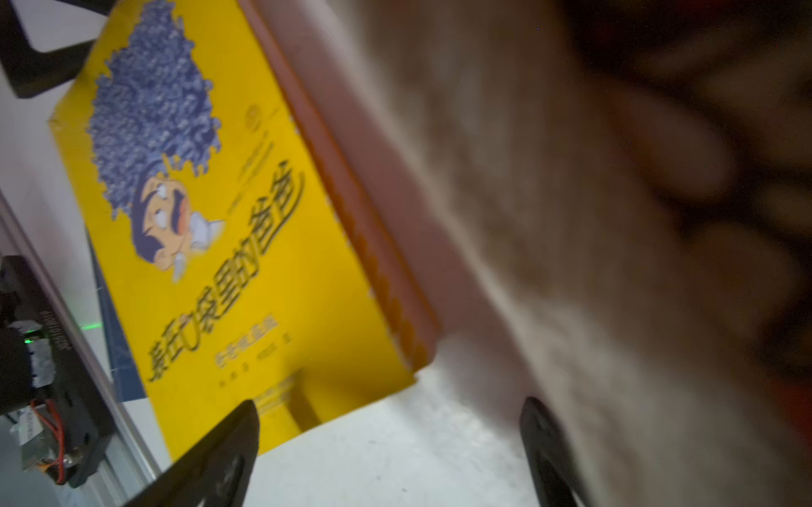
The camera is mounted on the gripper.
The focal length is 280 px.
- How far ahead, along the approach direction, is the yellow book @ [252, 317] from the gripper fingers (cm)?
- It's 3.5cm.
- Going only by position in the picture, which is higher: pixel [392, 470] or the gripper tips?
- The gripper tips are higher in the picture.
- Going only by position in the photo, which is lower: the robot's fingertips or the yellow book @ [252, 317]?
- The robot's fingertips are lower in the photo.
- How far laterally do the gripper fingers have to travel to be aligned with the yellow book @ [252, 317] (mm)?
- 61mm to the left, roughly.
